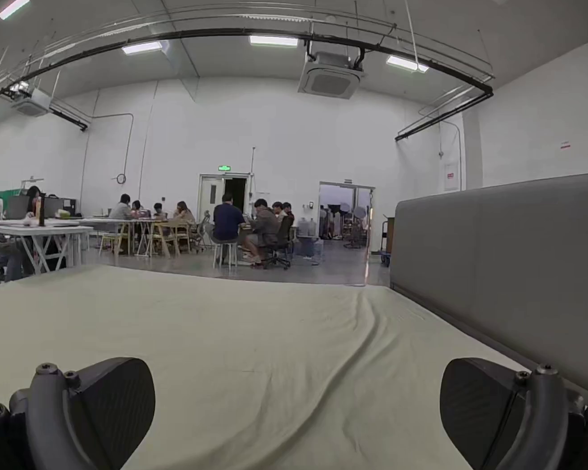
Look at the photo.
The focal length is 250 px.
So how far away from us is the spot at <464, 179> in this picture? Use metres. No need to be exact. Format: JSON
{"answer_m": 6.4}
Check whether the spot at <228, 239> lies at a greater depth than the spot at <428, 336>. Format: JSON
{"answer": true}
Has the spot at <237, 39> got more than 3 m of space between it and the camera? Format: JSON
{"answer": true}
What is the distance between the camera and the spot at <379, 272>? Use metres. No need to be exact. Format: JSON
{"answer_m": 4.9}
Give me the range from the camera to the spot at <166, 102>. Use metres. No need to be exact. Format: JSON
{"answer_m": 6.7}
distance from camera to the spot at <132, 230>? Use metres. No need to be exact. Format: JSON
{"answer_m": 4.7}
I need the actual distance from the spot at <428, 336> to the spot at <166, 102>, not the on-screen one. Use metres. No need to be exact. Format: JSON
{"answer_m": 8.7}
Distance from the spot at <379, 272> to the spot at <132, 230>? Use metres. No need to be exact. Format: JSON
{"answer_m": 5.2}
